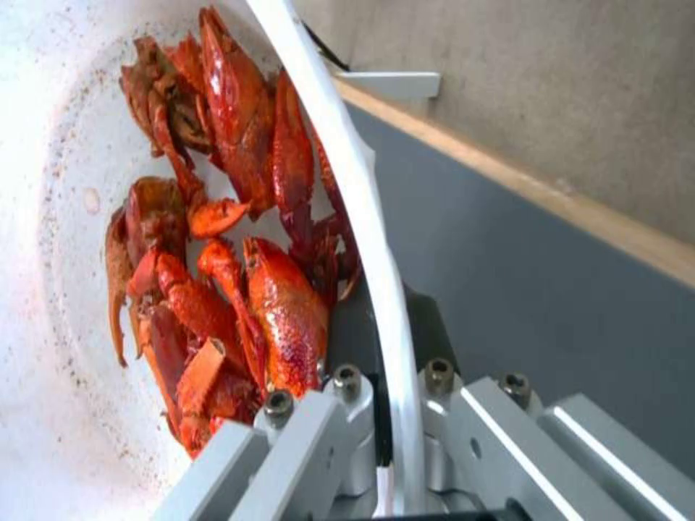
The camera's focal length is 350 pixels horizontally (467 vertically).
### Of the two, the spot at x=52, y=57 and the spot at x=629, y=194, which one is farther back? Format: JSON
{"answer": "spot at x=629, y=194"}

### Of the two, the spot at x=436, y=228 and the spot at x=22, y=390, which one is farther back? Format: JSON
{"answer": "spot at x=436, y=228"}

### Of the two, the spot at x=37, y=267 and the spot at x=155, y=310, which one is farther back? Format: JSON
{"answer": "spot at x=37, y=267"}

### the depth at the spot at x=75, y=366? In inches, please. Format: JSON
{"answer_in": 7.8}

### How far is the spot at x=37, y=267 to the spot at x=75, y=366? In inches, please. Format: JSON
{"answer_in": 1.8}

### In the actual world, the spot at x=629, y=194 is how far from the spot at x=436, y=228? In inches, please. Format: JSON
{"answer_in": 31.2}

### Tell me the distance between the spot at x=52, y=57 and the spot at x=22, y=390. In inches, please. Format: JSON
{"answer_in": 5.1}

